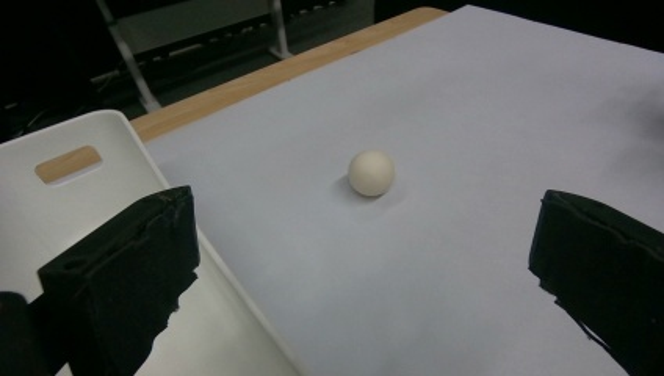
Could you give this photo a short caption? Pale ball beside a white tray
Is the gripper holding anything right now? No, nothing is between its fingers
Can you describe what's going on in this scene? A small off-white ball sits on a table covered with a pale sheet, with wood showing along the edge. A white tray with a handle cutout is on the left, and two dark gripper fingers reach in from the sides. The background beyond the table is dark.
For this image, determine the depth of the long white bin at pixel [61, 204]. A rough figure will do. The distance from the camera to the long white bin at pixel [61, 204] is 0.26 metres.
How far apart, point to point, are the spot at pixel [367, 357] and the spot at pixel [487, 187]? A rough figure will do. Between the spot at pixel [367, 357] and the spot at pixel [487, 187], the distance is 0.19 metres.
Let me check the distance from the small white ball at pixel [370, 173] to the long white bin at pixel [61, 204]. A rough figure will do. Measured in 3D, the distance from the small white ball at pixel [370, 173] to the long white bin at pixel [61, 204] is 0.24 metres.
